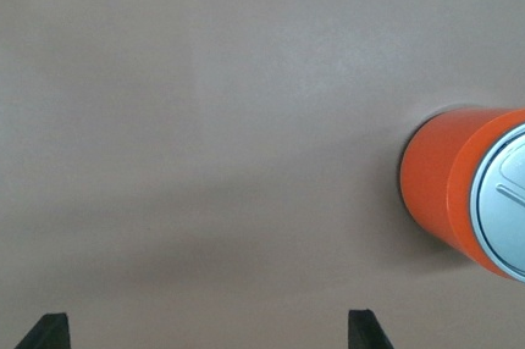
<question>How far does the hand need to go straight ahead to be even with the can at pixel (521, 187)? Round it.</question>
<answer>11 in</answer>
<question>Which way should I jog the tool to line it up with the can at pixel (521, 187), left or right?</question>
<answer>right</answer>
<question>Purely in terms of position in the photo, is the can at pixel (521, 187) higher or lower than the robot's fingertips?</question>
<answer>higher</answer>
